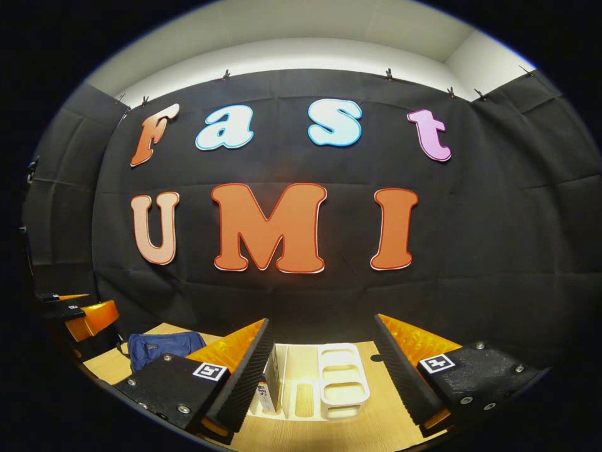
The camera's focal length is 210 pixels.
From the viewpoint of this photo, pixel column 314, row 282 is 62.0 centimetres away.
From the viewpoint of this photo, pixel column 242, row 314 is 64.3 centimetres away.
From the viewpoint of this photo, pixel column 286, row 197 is 58.9 centimetres away.
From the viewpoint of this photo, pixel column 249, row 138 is 58.1 centimetres away.
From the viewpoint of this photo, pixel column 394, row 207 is 59.7 centimetres away.
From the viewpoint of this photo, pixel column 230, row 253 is 60.1 centimetres away.
